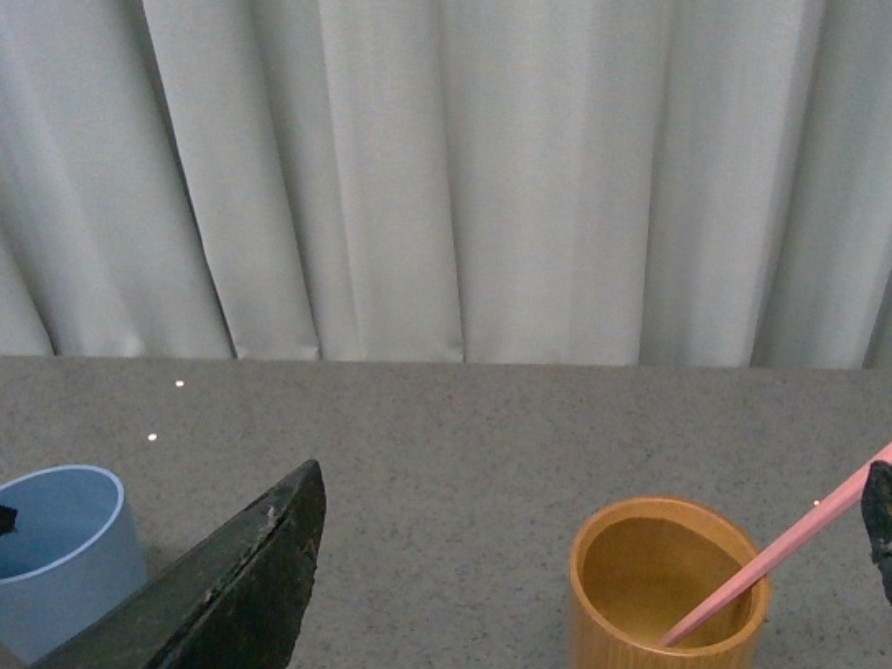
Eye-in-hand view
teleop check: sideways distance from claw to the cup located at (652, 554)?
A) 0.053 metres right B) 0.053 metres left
A
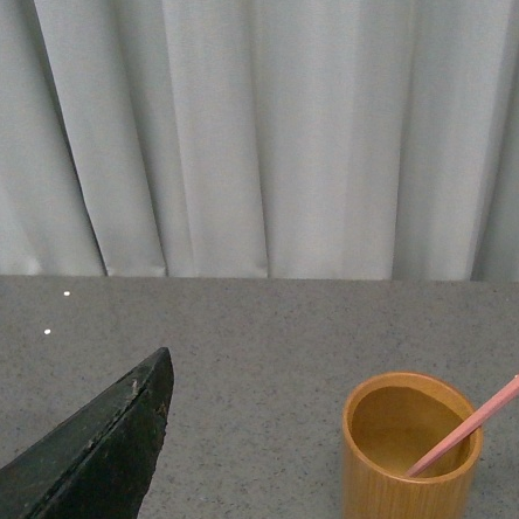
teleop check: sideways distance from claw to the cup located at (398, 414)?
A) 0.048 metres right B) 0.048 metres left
A
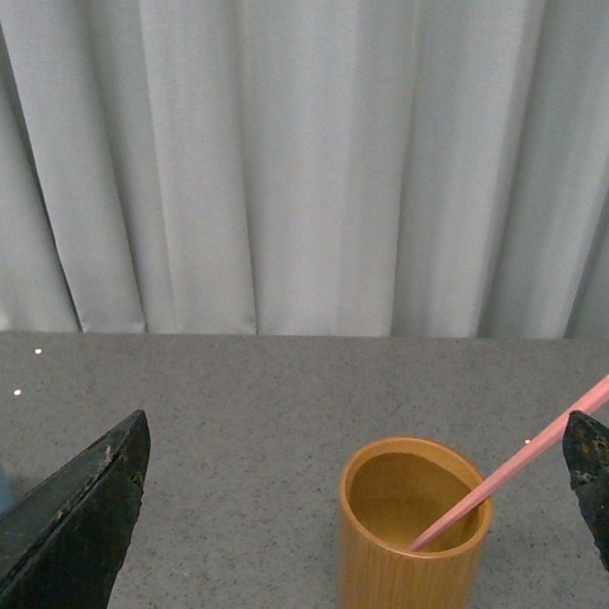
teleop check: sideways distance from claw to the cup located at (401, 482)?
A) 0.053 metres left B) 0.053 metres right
B
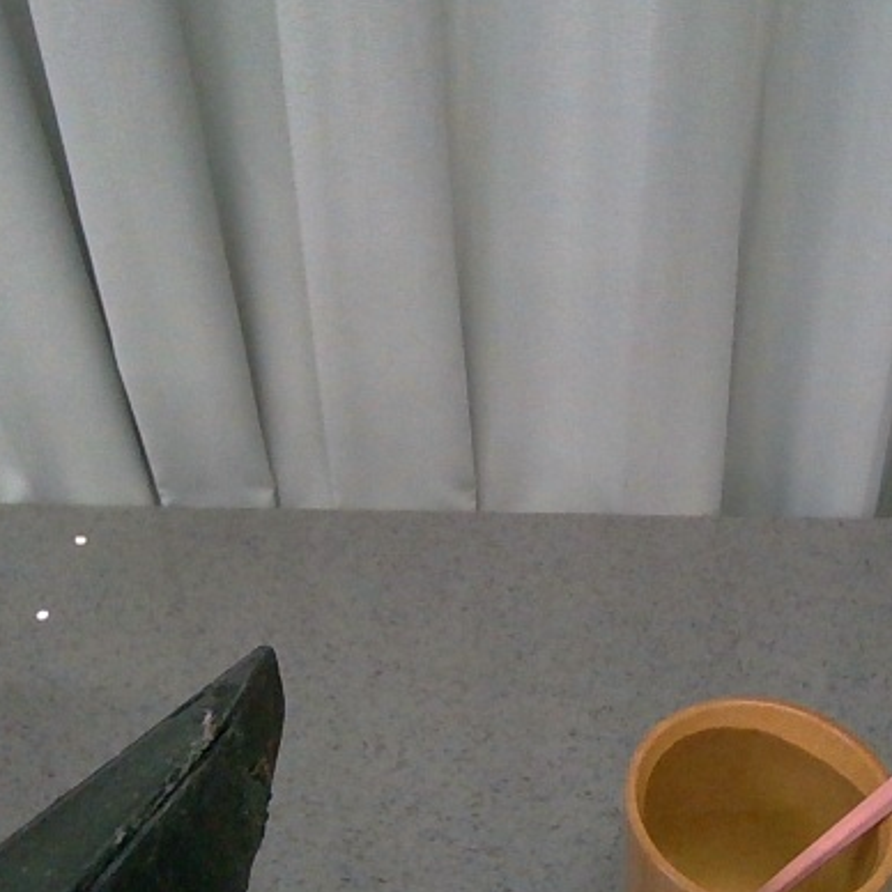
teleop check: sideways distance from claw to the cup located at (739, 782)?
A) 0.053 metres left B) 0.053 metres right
B
